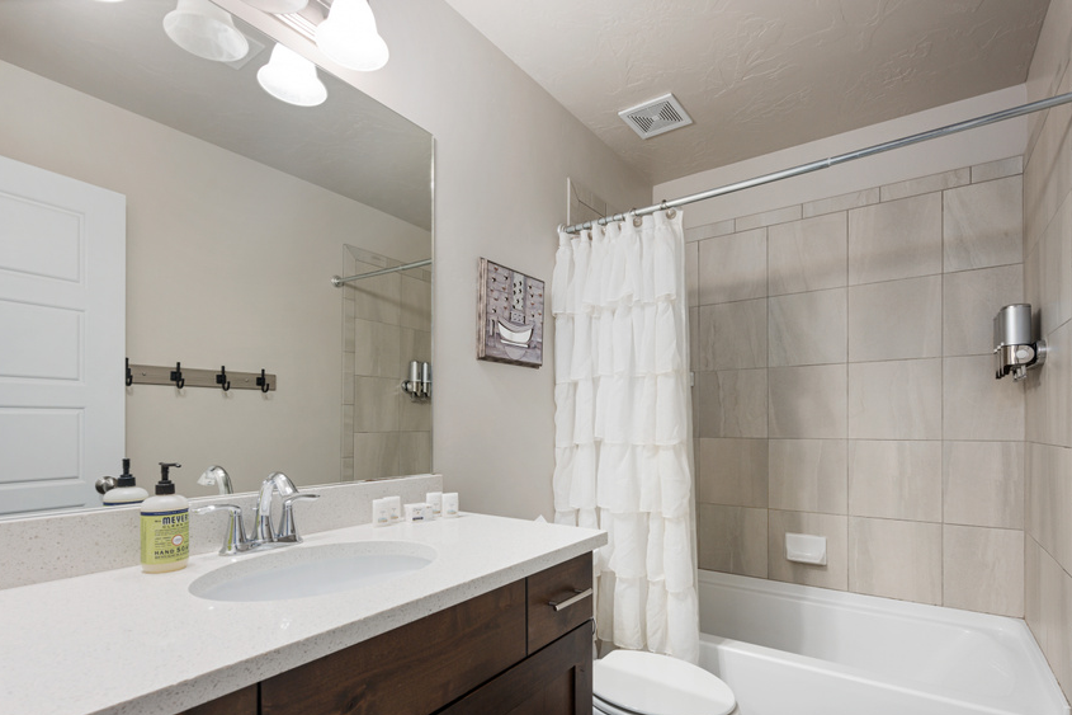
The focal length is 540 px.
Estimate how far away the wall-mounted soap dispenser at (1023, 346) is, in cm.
173.1
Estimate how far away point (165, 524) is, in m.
0.93
